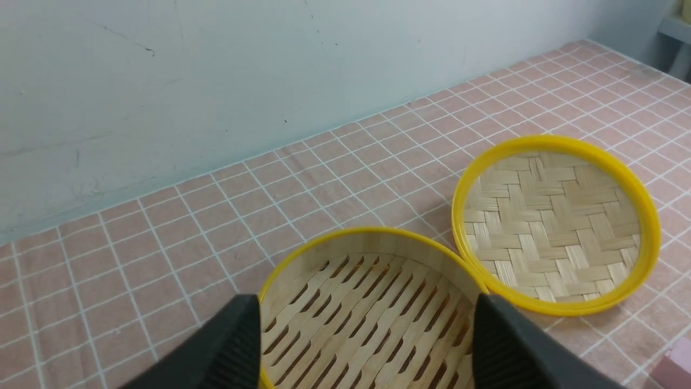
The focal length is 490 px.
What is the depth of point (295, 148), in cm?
73.2
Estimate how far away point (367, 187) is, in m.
0.672
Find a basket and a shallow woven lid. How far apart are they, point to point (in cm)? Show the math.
Basket: at (368, 297), depth ≈ 50.1 cm
Shallow woven lid: at (553, 226), depth ≈ 59.0 cm
Offset in the image plane ≈ 23.6 cm
Depth offset = 59.0 − 50.1 = 8.9 cm
Straight-line distance = √(offset in the image plane² + depth offset²) = √(23.6² + 8.9²) = 25.2 cm
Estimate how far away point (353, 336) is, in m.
0.471
